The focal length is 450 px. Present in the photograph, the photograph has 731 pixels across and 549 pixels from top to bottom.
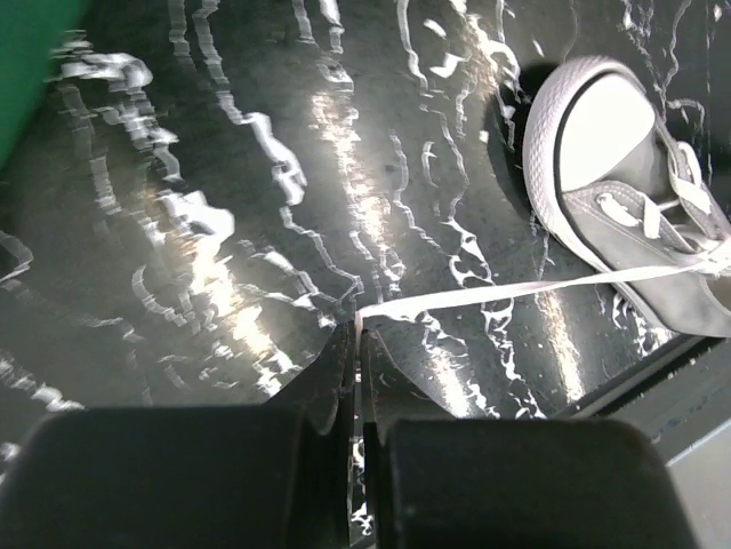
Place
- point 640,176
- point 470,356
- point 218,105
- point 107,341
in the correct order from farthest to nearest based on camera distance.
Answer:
point 470,356
point 640,176
point 107,341
point 218,105

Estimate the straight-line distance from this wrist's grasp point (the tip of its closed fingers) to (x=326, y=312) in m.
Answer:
0.135

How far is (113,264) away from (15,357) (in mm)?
72

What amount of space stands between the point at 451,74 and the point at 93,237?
0.697ft

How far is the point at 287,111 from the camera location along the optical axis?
0.232 metres

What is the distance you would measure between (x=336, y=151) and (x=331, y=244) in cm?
5.4

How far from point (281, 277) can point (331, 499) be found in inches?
8.28

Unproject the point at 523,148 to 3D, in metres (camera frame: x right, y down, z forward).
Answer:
(0.094, -0.079, 0.267)

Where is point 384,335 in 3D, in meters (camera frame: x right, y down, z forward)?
(0.012, 0.039, 0.302)

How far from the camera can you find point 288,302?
0.271 meters

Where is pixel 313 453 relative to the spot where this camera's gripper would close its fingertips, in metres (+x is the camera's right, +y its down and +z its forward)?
(-0.003, -0.002, -0.105)

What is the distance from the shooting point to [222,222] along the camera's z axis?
242 mm

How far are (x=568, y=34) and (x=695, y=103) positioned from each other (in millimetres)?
127

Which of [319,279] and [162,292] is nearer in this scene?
[162,292]

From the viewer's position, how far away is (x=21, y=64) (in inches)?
7.28

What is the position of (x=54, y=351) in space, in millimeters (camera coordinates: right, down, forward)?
(-168, 39, 237)

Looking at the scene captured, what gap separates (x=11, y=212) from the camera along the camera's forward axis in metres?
0.209

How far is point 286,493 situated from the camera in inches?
1.32

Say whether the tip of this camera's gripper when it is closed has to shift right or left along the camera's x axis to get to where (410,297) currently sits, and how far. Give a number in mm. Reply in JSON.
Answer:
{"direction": "right", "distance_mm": 31}

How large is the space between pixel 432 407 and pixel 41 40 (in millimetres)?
221

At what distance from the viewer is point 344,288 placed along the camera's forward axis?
28.0 cm

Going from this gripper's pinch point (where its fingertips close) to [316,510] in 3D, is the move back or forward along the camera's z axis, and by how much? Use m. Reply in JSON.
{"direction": "back", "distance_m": 0.092}

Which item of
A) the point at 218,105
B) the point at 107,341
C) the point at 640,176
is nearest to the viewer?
the point at 218,105

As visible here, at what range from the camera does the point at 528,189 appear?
282 millimetres

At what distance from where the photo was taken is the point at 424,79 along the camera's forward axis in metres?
0.250

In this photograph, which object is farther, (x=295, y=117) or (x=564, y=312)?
(x=564, y=312)

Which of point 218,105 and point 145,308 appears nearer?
point 218,105
